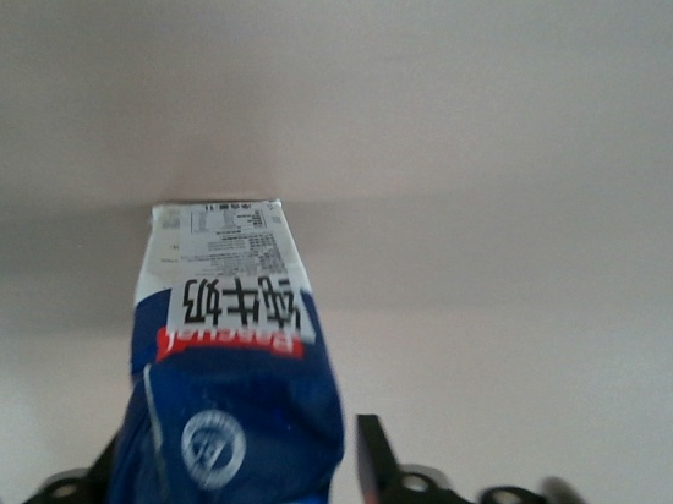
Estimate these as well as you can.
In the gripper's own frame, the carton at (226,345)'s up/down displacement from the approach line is 4 centimetres up.
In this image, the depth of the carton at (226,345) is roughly 14 centimetres.
